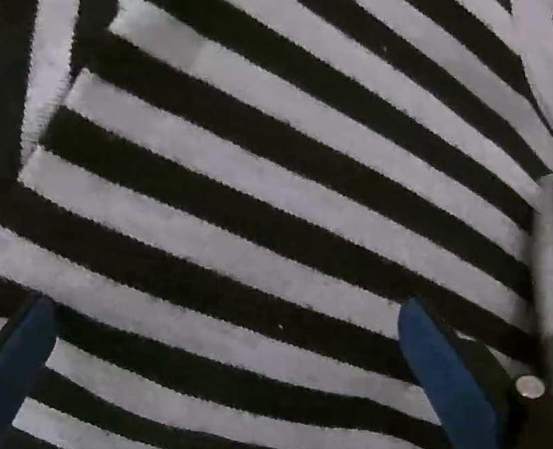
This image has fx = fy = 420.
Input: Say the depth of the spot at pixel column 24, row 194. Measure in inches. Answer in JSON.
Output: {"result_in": 4.1}
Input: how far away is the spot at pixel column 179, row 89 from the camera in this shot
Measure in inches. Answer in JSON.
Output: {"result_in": 4.6}
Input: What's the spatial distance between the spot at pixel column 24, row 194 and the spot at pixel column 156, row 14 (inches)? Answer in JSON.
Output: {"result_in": 2.6}
